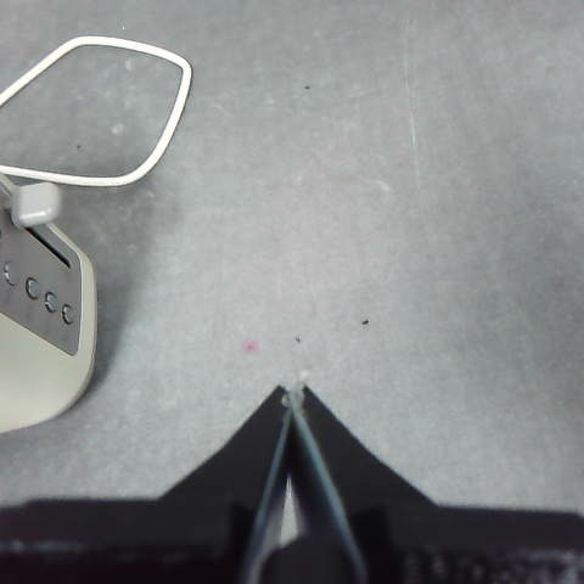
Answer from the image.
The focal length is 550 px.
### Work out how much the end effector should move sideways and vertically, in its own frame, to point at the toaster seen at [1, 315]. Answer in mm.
165 mm to the left and 51 mm down

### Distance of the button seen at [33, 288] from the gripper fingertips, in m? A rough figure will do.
Approx. 0.26 m

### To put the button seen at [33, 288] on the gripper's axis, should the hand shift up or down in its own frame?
Down

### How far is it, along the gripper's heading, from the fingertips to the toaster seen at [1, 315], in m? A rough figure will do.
Approx. 0.16 m

